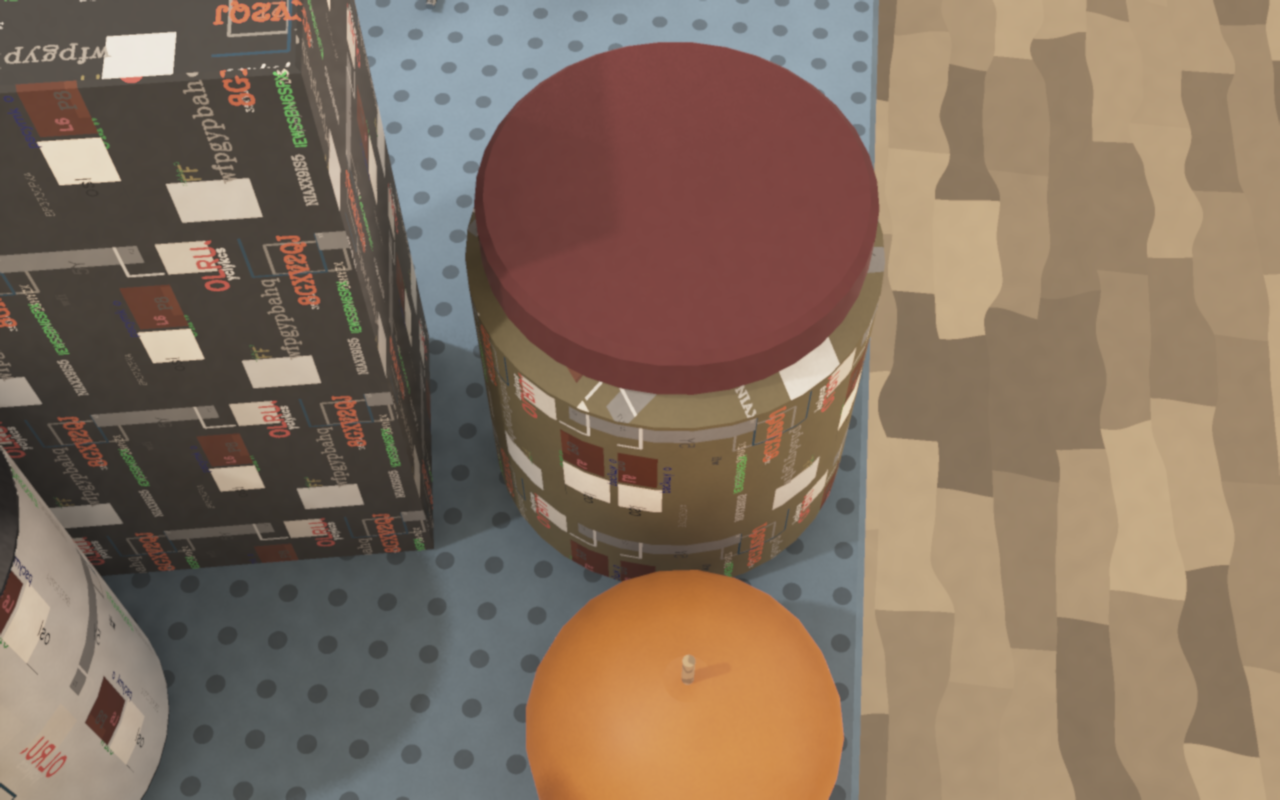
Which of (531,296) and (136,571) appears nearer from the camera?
(531,296)

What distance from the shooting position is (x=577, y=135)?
318 mm

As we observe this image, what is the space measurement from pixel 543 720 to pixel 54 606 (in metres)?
0.098

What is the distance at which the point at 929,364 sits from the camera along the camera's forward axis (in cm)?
134.7

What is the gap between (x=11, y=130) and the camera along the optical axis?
0.788 feet

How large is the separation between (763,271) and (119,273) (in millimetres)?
120

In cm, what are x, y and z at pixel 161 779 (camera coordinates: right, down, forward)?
(-11.2, 8.9, 35.8)

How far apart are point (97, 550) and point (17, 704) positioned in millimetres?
89

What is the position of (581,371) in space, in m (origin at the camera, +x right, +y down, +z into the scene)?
(-0.012, -0.006, 0.303)

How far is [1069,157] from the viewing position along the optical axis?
146.3 cm

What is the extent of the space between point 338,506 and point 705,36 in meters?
0.200

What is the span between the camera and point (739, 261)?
0.302m

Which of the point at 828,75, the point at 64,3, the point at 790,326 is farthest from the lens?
the point at 828,75

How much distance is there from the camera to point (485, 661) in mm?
372

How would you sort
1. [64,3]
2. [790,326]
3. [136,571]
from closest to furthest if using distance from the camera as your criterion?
[64,3] → [790,326] → [136,571]

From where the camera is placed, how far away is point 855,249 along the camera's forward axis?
0.303 meters

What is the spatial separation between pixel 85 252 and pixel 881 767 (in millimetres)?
990

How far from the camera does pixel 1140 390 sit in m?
1.334

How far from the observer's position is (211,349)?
299mm

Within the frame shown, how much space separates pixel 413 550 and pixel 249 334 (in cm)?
10.5

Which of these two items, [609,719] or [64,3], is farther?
[609,719]

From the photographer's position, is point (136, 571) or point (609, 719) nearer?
point (609, 719)

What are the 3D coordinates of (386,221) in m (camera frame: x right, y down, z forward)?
(-0.056, -0.039, 0.336)
